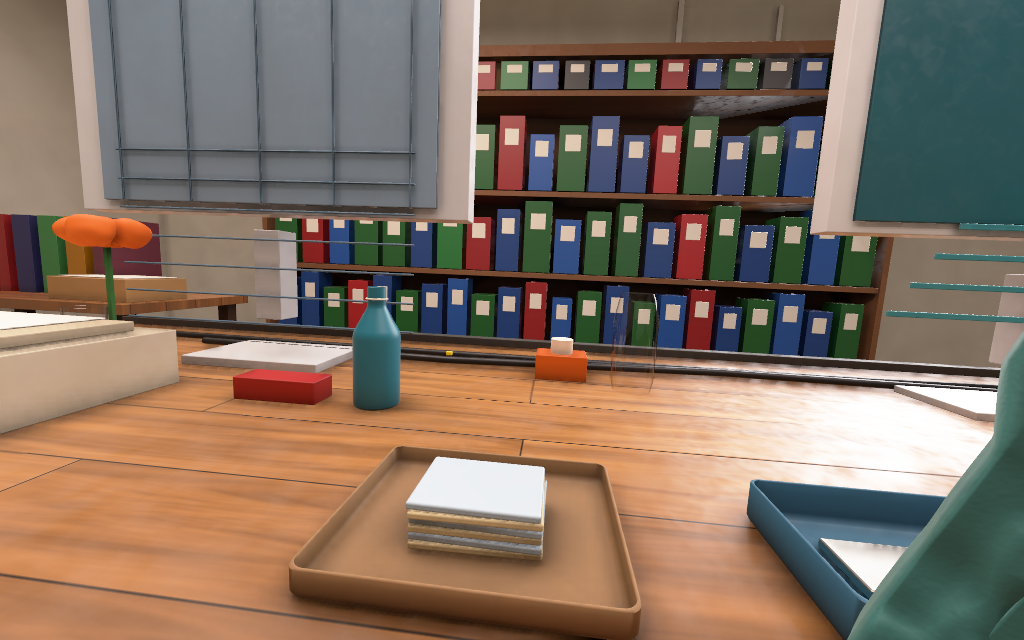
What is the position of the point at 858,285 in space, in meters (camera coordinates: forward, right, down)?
(2.182, 1.898, -0.189)

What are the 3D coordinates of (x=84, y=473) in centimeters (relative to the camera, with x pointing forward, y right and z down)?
(38.3, -41.1, 14.8)

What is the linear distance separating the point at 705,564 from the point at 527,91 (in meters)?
2.443

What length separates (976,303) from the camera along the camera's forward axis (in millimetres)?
2623

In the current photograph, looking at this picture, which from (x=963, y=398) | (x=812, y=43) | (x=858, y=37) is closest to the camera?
(x=858, y=37)

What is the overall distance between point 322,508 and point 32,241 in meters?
2.456

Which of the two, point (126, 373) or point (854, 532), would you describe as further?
point (126, 373)

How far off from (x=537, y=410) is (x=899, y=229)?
68.9cm

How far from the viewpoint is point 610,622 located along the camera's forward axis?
0.747 ft

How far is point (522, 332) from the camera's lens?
108.40 inches

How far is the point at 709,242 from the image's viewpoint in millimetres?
2284

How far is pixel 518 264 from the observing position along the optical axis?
240.7 cm

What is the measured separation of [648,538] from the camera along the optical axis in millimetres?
324

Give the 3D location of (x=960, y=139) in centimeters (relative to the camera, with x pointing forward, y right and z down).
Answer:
(64.7, 72.8, -29.3)

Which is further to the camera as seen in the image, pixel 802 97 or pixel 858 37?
pixel 802 97

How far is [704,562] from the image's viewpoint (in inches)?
11.78

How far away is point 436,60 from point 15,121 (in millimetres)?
3211

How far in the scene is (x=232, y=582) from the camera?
0.262 m

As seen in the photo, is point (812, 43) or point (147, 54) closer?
point (147, 54)

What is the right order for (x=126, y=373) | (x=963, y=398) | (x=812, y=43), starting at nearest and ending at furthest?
(x=126, y=373)
(x=963, y=398)
(x=812, y=43)

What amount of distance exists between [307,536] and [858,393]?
3.170 ft

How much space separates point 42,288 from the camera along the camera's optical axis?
5.895 feet

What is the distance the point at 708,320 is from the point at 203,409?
7.659 ft
